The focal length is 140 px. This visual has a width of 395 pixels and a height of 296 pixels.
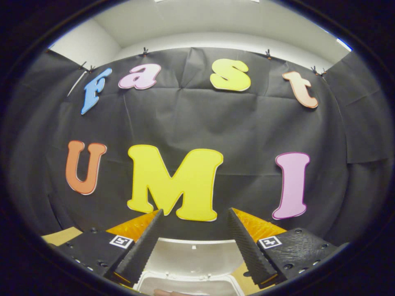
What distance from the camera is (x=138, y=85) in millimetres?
530

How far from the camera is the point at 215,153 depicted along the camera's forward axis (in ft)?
1.44

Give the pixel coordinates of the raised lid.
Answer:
[192,254]

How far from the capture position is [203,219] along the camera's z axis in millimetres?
396

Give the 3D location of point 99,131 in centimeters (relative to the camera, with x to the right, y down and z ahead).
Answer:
(-44.5, -9.0, 47.6)

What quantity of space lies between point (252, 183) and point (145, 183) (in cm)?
37.0

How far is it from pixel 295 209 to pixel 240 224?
45.4 cm

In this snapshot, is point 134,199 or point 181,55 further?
point 181,55

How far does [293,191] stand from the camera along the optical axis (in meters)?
0.36

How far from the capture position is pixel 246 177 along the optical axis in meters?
0.41

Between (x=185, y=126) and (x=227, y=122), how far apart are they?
0.15m

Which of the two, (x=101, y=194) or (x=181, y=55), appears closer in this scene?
(x=101, y=194)

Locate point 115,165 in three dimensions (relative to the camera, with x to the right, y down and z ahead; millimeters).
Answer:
(-321, 77, 446)

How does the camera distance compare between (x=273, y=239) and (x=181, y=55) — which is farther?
(x=181, y=55)

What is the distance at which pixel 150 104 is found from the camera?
0.50 metres

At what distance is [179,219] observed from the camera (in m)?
0.40

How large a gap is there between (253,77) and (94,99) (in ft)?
2.72

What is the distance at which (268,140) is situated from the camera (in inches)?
17.13
